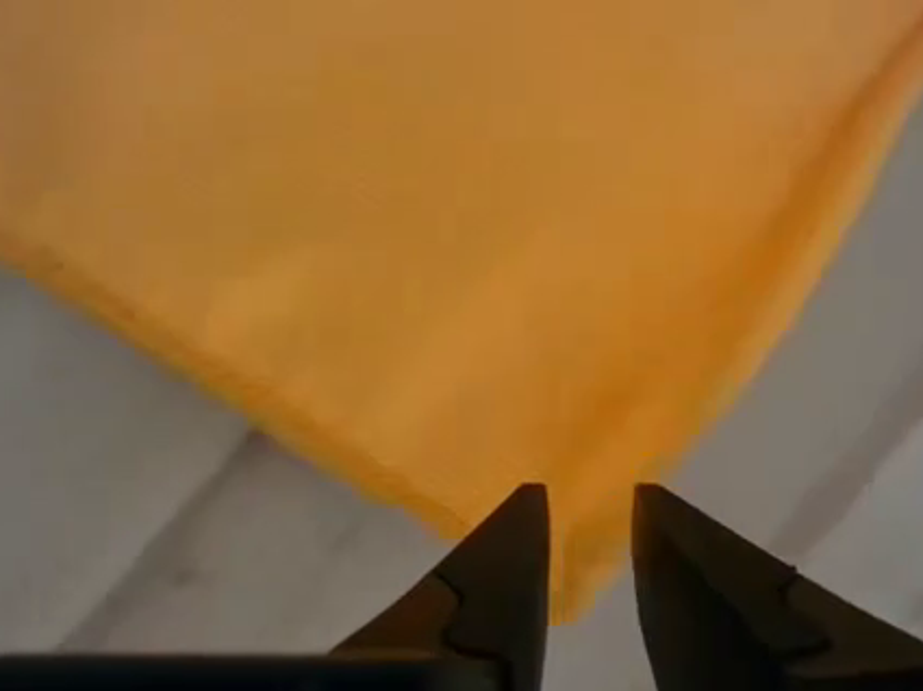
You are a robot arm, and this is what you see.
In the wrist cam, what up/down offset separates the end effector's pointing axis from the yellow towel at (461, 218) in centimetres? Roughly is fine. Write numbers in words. up: four centimetres
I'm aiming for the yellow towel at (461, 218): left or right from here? left
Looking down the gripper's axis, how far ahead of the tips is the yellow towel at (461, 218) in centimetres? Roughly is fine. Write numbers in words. six centimetres
